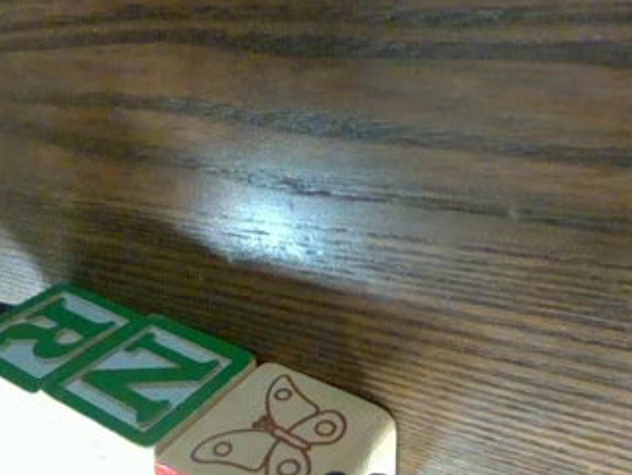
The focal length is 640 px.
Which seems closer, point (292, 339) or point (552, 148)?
point (552, 148)

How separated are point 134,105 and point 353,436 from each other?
0.229 ft

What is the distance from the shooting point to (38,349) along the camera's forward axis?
0.433ft

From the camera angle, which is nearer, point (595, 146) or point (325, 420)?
point (595, 146)

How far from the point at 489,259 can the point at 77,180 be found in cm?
8.9

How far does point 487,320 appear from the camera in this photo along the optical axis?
0.09 meters

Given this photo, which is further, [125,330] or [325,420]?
[125,330]

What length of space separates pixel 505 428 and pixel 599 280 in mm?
32

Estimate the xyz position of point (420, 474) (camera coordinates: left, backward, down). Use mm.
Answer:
(-19, -115, 44)

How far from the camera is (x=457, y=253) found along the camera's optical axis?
91 mm

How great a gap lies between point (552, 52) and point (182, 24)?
0.06 metres

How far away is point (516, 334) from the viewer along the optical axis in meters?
0.09

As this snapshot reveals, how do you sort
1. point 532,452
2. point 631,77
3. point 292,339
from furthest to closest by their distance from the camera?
point 292,339 → point 532,452 → point 631,77

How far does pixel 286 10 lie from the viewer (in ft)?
0.30

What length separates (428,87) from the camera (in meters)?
0.08

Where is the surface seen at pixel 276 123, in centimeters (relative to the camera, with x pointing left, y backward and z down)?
(0.6, -10.0, -1.8)

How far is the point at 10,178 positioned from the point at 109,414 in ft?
0.22

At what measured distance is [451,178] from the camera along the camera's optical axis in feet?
0.28

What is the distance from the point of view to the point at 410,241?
9.5cm

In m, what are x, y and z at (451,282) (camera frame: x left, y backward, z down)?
(-0.020, -0.094, 0.007)

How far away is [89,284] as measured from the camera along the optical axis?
0.498ft

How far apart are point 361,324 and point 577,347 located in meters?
0.04

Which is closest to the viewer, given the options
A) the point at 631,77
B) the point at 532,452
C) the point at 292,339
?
the point at 631,77
